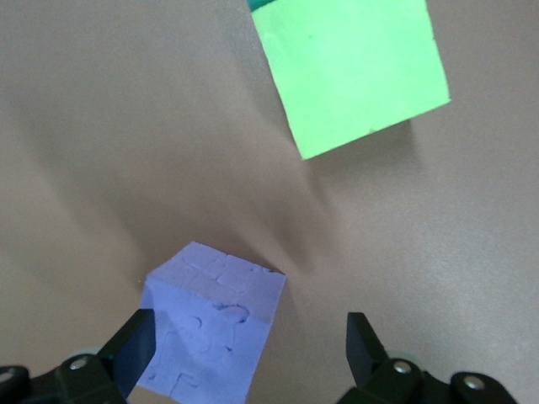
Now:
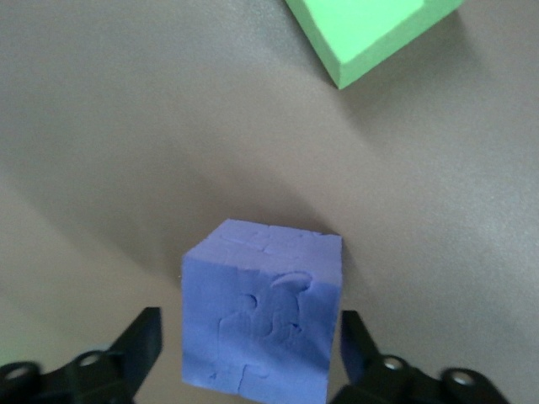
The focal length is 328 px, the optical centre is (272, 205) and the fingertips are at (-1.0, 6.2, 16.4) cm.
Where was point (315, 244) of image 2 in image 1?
[261, 280]
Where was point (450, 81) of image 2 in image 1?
[395, 171]
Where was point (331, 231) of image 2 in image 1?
[278, 270]
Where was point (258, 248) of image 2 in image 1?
[212, 277]
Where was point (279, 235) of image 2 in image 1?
[233, 266]
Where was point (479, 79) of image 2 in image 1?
[418, 175]
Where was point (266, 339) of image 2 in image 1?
[203, 356]
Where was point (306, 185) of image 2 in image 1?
[265, 228]
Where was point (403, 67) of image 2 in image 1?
[361, 152]
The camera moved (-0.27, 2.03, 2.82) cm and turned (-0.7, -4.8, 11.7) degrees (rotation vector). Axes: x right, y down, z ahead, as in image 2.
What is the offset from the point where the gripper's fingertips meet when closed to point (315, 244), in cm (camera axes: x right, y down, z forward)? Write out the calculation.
In image 1: (261, 280)
Lens distortion: small
With the camera's turn undone = (261, 280) rotated by (0.7, 4.8, -11.7) degrees = (303, 274)
Disparity in y = 274 − 244 = 30 px
Pixels from centre = 274 − 205 = 69 px
Depth = (focal length × move down − pixels from centre × move ahead) ÷ disparity = (328 × 2.03 − 69 × 2.82) ÷ 30 = (665.84 − 194.58) ÷ 30 = 471.26 ÷ 30 = 15.7 cm
Right of the camera = (x − centre x) × depth ÷ focal length = (315 − 272) × 15.7 ÷ 328 = 2.1 cm
Down from the camera = (y − centre y) × depth ÷ focal length = (244 − 205) × 15.7 ÷ 328 = 1.9 cm
From the fingertips = (right, down, depth) − fingertips = (2.1, 1.9, 15.7) − (-1.0, 6.2, 16.4) = (3.1, -4.3, -0.7) cm
Between the fingers? no
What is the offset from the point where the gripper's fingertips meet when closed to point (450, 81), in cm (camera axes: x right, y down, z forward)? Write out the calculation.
In image 1: (395, 171)
Lens distortion: small
With the camera's turn undone = (395, 171) rotated by (0.7, 4.8, -11.7) degrees = (417, 138)
Disparity in y = 138 − 81 = 57 px
Pixels from centre = 138 − 205 = -67 px
Depth = (focal length × move down − pixels from centre × move ahead) ÷ disparity = (328 × 2.03 − (-67) × 2.82) ÷ 57 = (665.84 − (-188.94)) ÷ 57 = 854.78 ÷ 57 = 15.0 cm
Right of the camera = (x − centre x) × depth ÷ focal length = (450 − 272) × 15.0 ÷ 328 = 8.1 cm
Down from the camera = (y − centre y) × depth ÷ focal length = (81 − 205) × 15.0 ÷ 328 = -5.7 cm
From the fingertips = (right, down, depth) − fingertips = (8.1, -5.7, 15.0) − (-1.0, 6.2, 16.4) = (9.1, -11.9, -1.4) cm
Between the fingers? no
